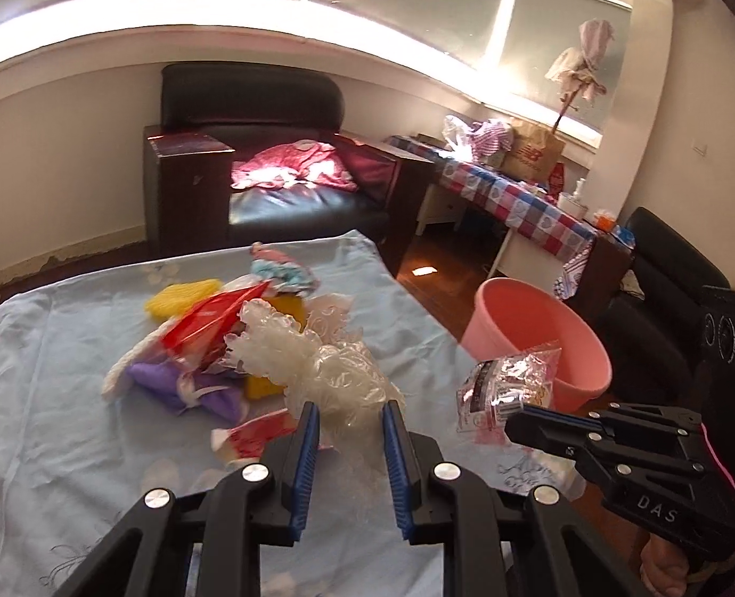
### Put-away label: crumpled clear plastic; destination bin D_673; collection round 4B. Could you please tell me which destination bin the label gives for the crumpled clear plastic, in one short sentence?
The destination bin is D_673.

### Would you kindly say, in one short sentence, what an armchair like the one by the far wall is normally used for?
It is normally used for sitting on comfortably.

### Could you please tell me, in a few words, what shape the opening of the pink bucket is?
Round, like a circle

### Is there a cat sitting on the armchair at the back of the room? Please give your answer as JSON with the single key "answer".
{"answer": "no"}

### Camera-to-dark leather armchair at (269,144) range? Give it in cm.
114.4cm.

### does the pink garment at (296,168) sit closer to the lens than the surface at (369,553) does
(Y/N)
N.

